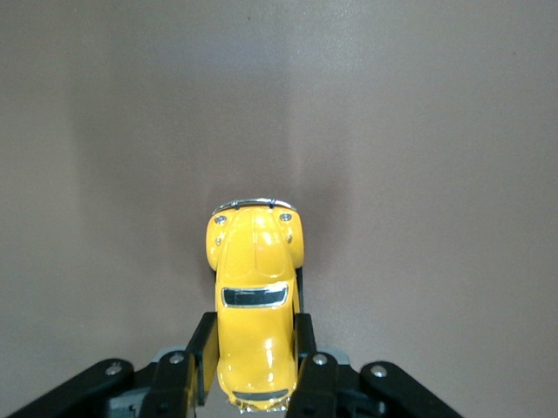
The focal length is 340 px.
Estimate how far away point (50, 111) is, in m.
0.17
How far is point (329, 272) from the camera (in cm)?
17.9
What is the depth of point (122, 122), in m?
0.17
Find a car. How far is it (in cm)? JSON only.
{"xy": [255, 305], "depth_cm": 14.7}
